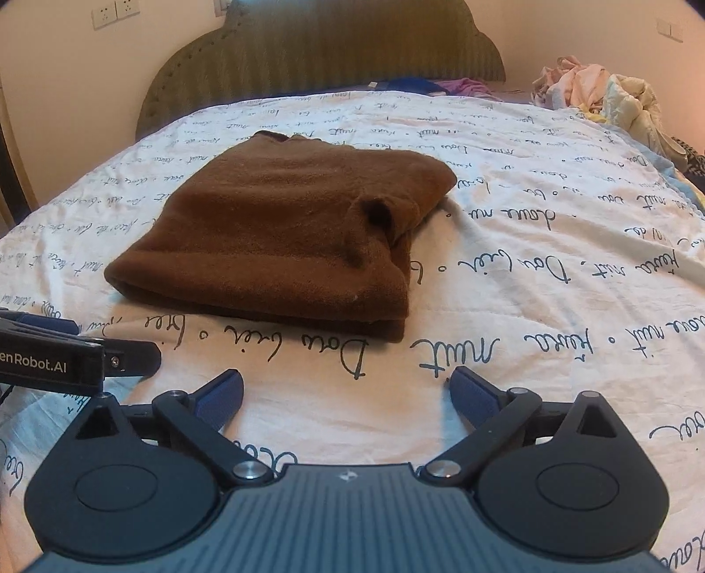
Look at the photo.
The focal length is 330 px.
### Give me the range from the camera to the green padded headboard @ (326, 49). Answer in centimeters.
105

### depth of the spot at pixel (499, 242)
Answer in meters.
0.21

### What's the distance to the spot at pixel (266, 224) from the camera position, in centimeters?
20

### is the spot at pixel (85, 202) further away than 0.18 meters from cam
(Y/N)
Y.

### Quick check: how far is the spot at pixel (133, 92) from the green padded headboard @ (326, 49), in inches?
30

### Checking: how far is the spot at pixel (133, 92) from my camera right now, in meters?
0.76

